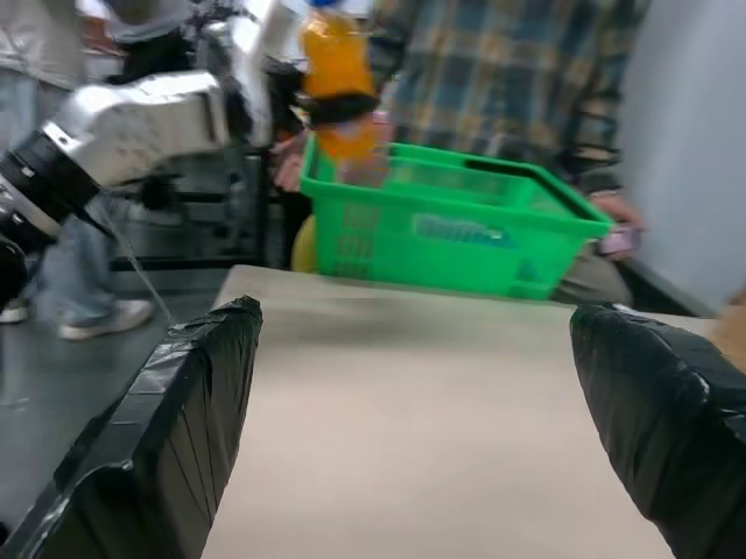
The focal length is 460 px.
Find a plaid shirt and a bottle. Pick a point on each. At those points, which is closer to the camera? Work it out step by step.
Plaid shirt: at (502, 69), depth ≈ 86.4 cm
Bottle: at (338, 86), depth ≈ 36.8 cm
Comparison: 36.8 < 86.4
Closer to the camera: bottle
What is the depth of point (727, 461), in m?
0.06
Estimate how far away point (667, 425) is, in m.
0.07
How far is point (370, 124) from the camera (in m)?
0.40
